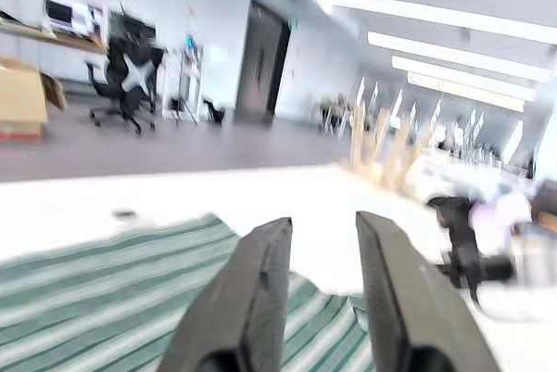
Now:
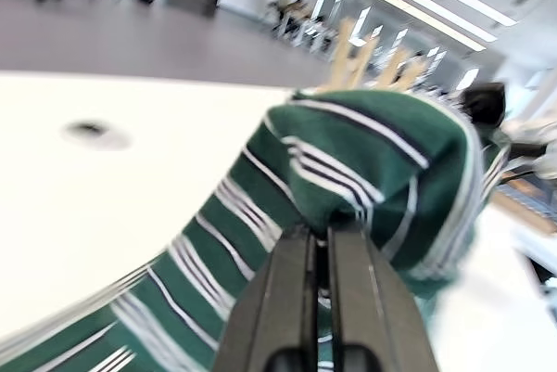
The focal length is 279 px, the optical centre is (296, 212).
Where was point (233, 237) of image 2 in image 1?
moved
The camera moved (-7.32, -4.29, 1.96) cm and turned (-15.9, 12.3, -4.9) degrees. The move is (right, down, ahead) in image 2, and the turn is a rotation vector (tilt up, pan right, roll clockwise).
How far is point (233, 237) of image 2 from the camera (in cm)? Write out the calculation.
Match in image 1: it moved, so can't triangulate
Depth by eye ≈ 13.0 cm
